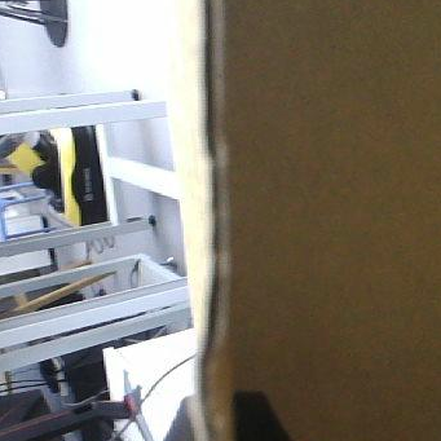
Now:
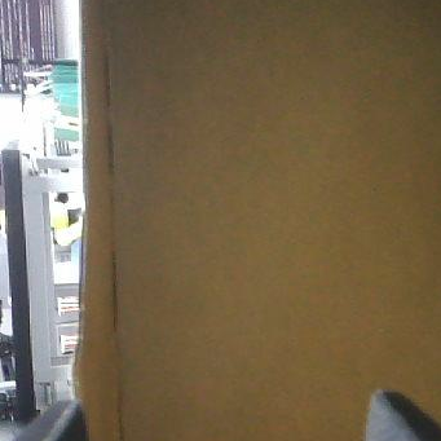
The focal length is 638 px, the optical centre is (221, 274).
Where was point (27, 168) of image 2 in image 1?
out of view
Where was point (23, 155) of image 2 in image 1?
out of view
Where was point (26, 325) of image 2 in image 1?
out of view
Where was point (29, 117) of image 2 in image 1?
out of view
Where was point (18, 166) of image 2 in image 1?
out of view
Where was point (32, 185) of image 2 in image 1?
out of view
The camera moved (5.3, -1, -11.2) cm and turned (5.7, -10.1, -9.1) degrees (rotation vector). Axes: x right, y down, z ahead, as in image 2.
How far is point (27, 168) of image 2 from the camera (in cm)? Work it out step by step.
Match in image 1: out of view, so can't triangulate
Depth ≈ 178.8 cm
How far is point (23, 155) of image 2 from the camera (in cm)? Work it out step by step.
Match in image 1: out of view, so can't triangulate
Depth ≈ 177.1 cm
